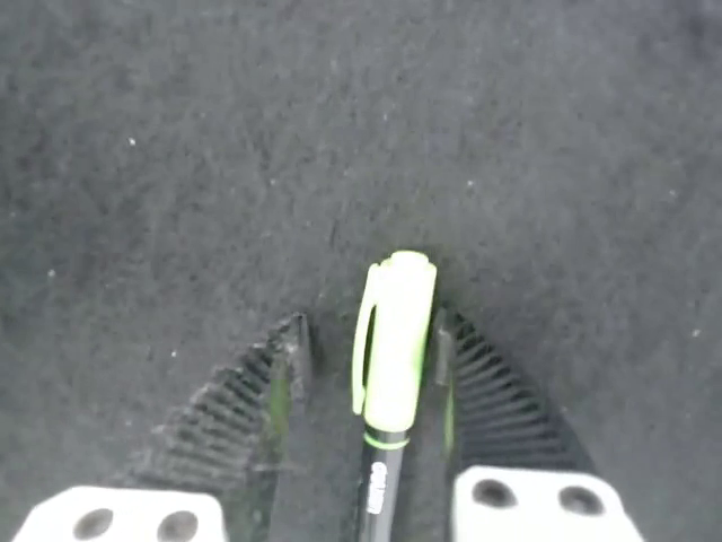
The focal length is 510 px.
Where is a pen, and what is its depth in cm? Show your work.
Pixel: (399, 282)
Endpoints: (352, 391), (417, 401)
Apparent span = √((417 − 352)² + (401 − 391)²) = 66 px
Actual span ≈ 1.6 cm
Distance = focal length × actual span / apparent span = 510 × 1.6 / 66 = 12.4 cm
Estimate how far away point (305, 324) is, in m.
0.121
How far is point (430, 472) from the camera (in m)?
0.134
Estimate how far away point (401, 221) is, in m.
0.116
